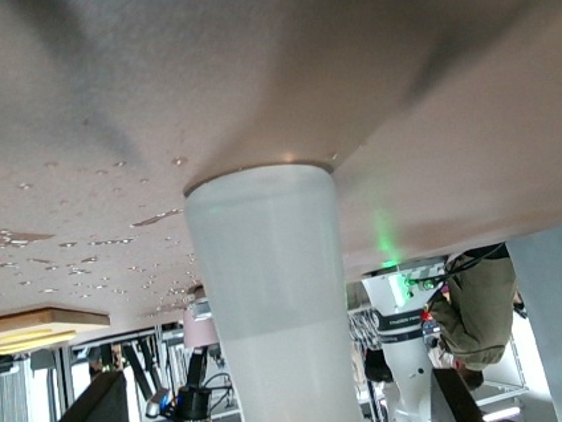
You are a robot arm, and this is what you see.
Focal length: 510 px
**What's the z-distance of the sauce @ 279,319 from the camera? [cm] Tell me briefly.**
The distance from the camera to the sauce @ 279,319 is 20.8cm.

**From this vantage point, how far off is the point at 530,59? [cm] Answer in a sentence.**
The z-distance from the camera to the point at 530,59 is 15.5cm.

**How far does the camera sit from the point at 387,150? [cm] Answer in a sentence.**
The camera sees the point at 387,150 at a depth of 22.8cm.

**Out of the point at 11,331 and the point at 122,19, which one is the farther away? Answer in a sentence.**
Between the point at 122,19 and the point at 11,331, the one that lies farther from the camera is the point at 11,331.

**Any idea how far the point at 11,331 is from the sauce @ 279,319? [cm] Answer in a sentence.**
The distance of the point at 11,331 from the sauce @ 279,319 is about 48.1cm.

**Now determine: the point at 27,150 or the point at 561,396, which is farther from the camera? Answer in a sentence.**
From the camera's viewpoint, the farther of the point at 27,150 and the point at 561,396 is the point at 561,396.

